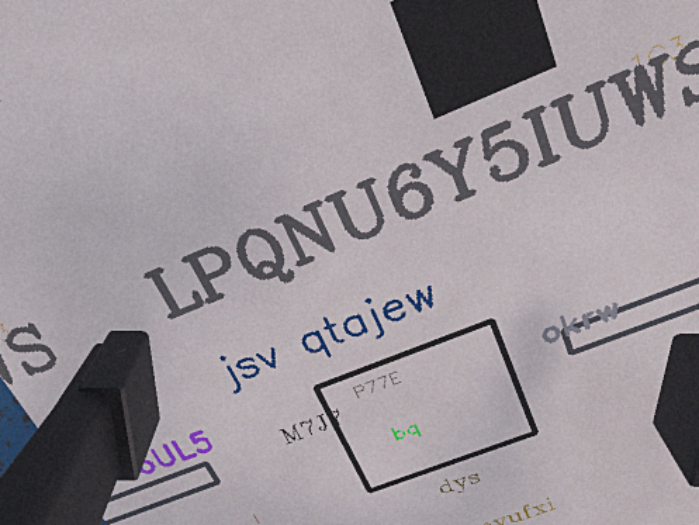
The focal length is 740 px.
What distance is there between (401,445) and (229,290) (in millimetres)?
60

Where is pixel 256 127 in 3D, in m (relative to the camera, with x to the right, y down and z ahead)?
(-0.020, -0.028, 0.155)

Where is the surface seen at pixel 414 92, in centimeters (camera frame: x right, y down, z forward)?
(1.3, -3.5, 15.3)

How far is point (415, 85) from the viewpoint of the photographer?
6.02 inches

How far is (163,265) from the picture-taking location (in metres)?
0.166

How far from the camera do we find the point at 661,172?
162mm

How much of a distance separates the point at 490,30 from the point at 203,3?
5.7 centimetres

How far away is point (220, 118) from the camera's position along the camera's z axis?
0.154 metres

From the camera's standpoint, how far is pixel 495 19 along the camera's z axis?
0.487 feet

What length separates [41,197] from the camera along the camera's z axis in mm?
159

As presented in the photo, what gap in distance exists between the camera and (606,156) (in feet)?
0.526

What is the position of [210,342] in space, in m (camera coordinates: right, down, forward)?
(-0.033, 0.019, 0.174)

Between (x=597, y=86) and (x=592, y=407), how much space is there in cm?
7.9

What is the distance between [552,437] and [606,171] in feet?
0.228

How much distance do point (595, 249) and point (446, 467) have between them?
6.8 centimetres

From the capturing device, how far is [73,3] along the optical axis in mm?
144

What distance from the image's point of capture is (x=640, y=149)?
0.525ft
